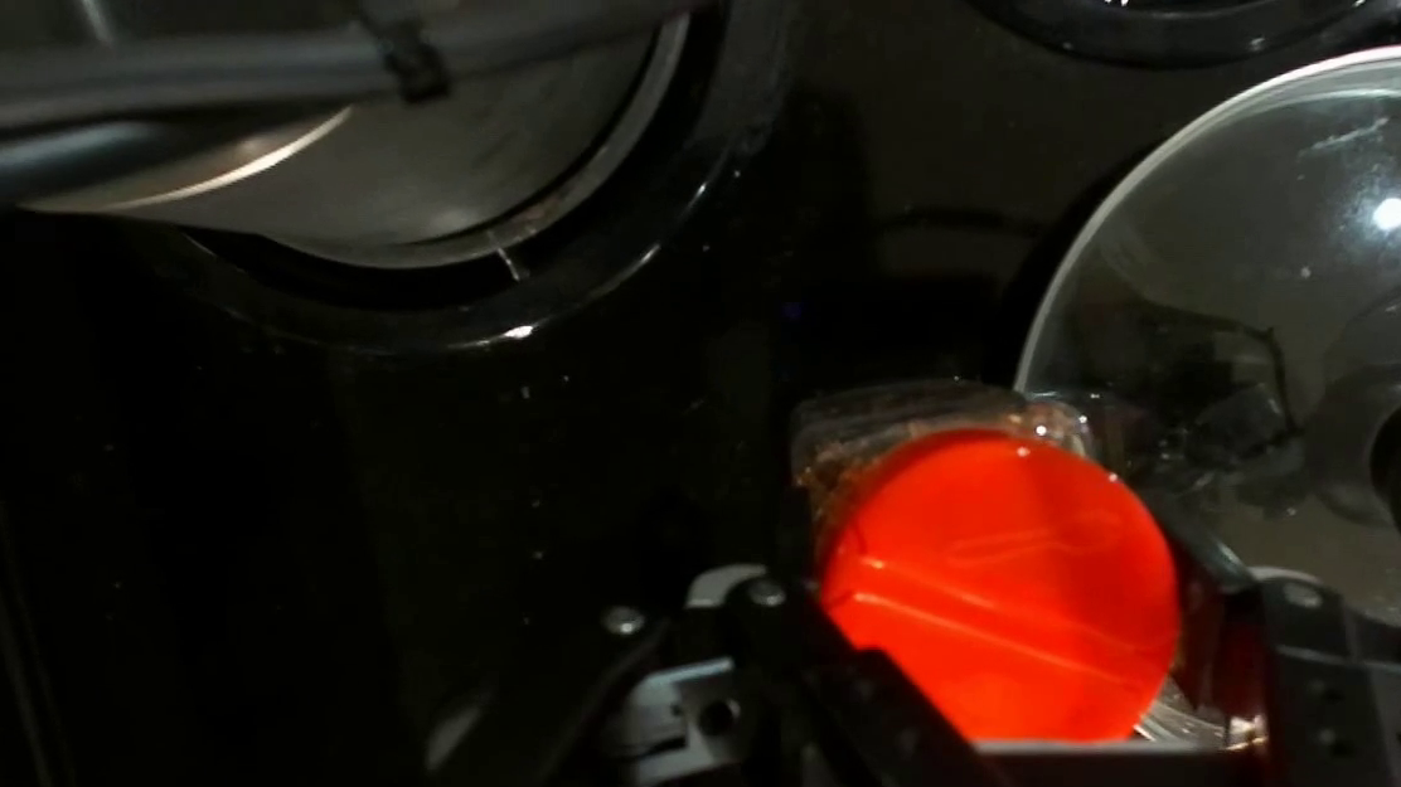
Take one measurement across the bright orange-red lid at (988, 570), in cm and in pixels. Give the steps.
Physical span ≈ 5.4 cm
Endpoints: (866, 488), (1159, 686)
Apparent span = √((1159 − 866)² + (686 − 488)²) = 354 px
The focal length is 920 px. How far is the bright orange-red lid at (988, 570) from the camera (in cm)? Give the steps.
Depth = focal length × physical span ÷ apparent span = 920 × 5.4 ÷ 354 = 14.0 cm
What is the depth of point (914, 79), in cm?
27.0
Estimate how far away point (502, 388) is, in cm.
28.9
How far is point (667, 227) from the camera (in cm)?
27.6
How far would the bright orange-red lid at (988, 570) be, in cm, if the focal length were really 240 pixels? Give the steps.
Depth = focal length × physical span ÷ apparent span = 240 × 5.4 ÷ 354 = 3.7 cm
